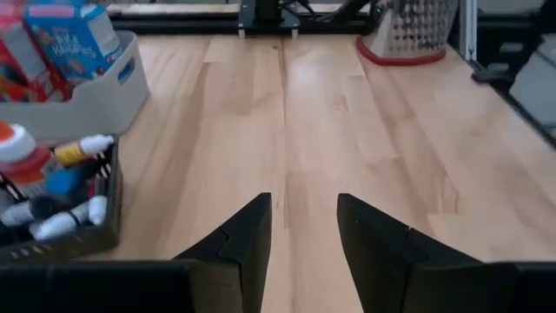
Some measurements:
Is the blue box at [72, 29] on the left or right of the gripper as seen in the photo? left
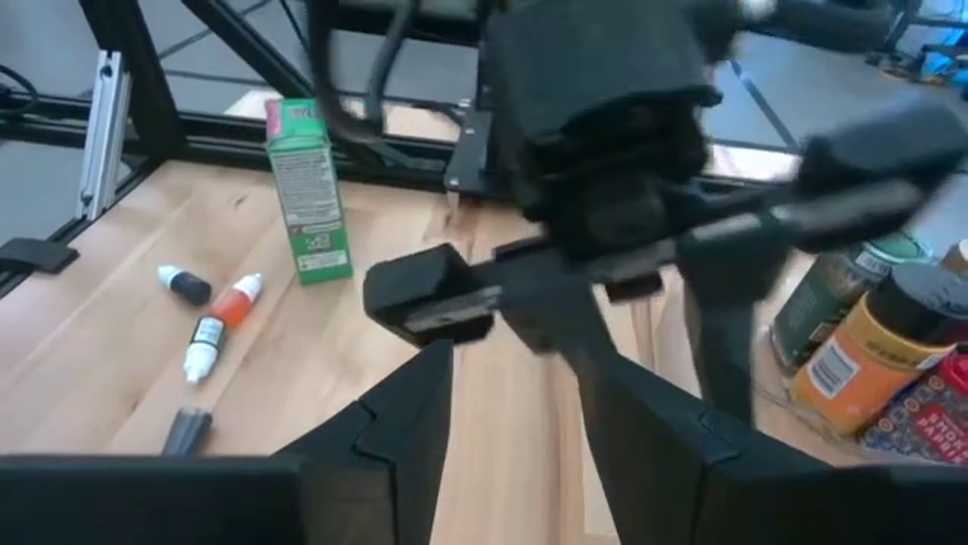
Is the white cap at [200, 355] on the left or right of the gripper as seen in the photo? left
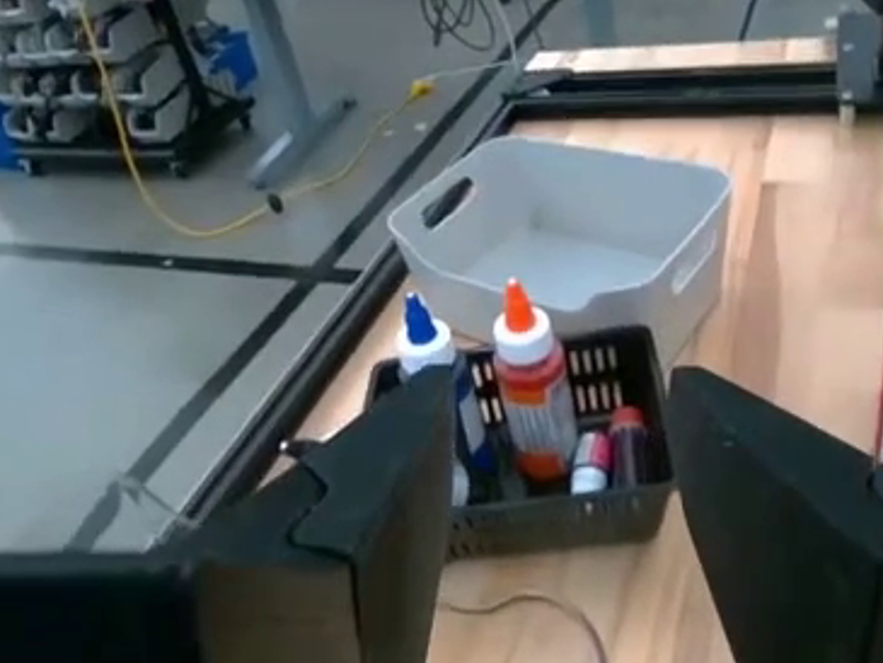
Is the blue-capped bottle at [422, 327] on the left or right of the gripper as seen in the photo? left
